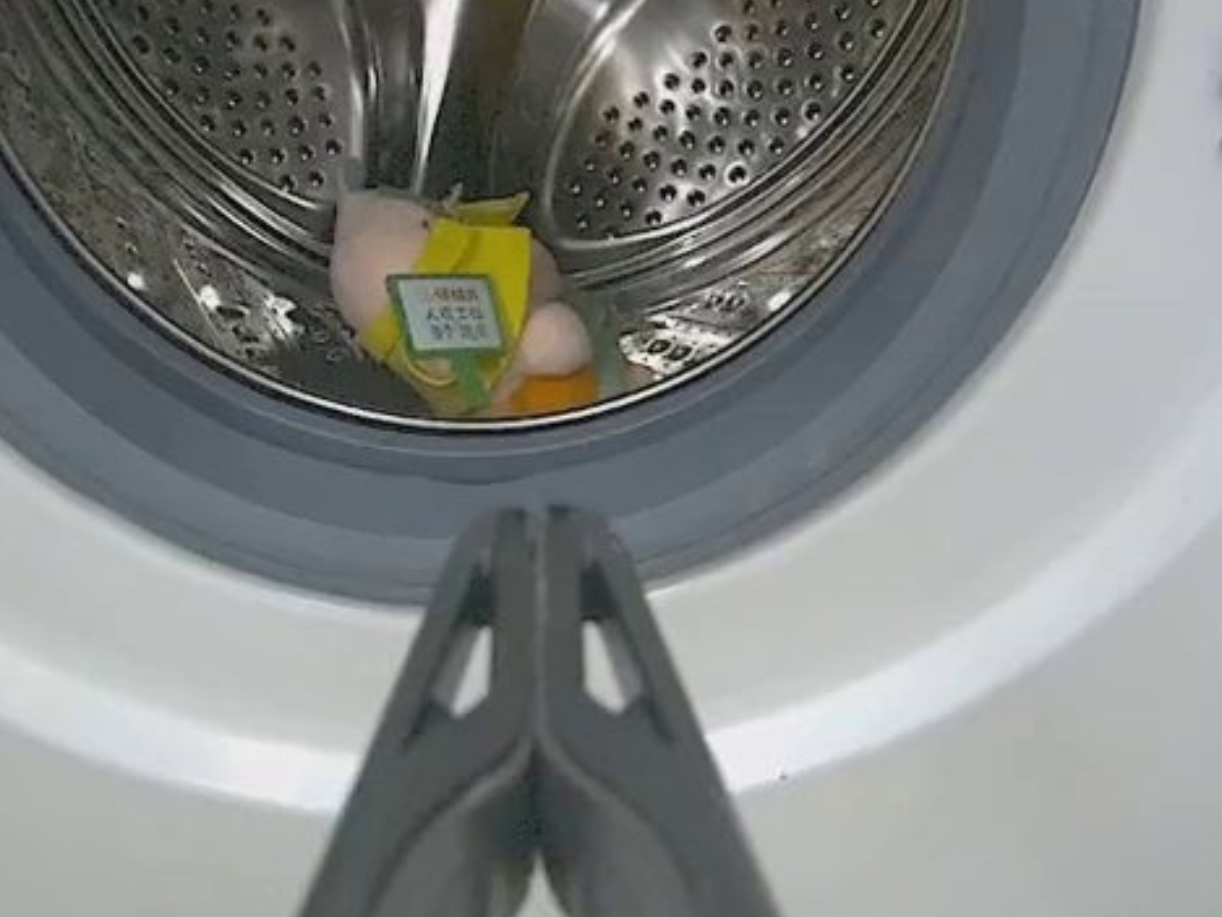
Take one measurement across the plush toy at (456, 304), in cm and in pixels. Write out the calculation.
Physical size ≈ 10.3 cm
Edge pixels: (338, 304), (575, 304)
Size in the image = 575 − 338 = 237 px
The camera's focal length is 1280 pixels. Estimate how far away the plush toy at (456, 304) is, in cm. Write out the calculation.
Distance from the camera = focal length × physical size ÷ size in the image = 1280 × 10.3 ÷ 237 = 55.6 cm
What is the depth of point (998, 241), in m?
0.336
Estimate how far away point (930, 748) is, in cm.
41.5
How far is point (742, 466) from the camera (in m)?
0.382
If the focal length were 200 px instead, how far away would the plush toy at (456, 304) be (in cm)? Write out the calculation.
Distance from the camera = focal length × physical size ÷ size in the image = 200 × 10.3 ÷ 237 = 8.7 cm
